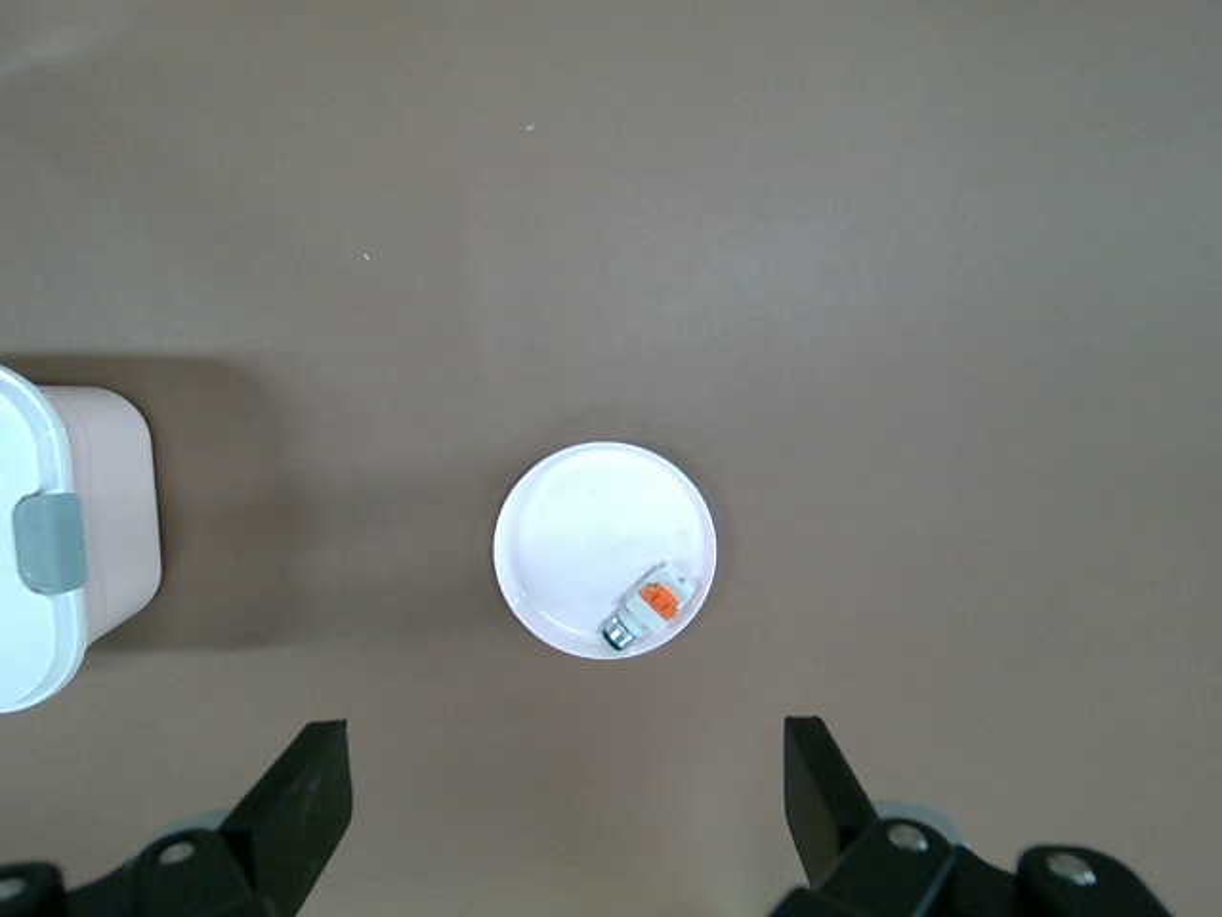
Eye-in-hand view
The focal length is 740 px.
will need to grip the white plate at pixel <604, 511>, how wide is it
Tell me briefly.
Somewhere near 18.3 centimetres.
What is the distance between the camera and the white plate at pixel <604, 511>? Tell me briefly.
62.1 centimetres from the camera.
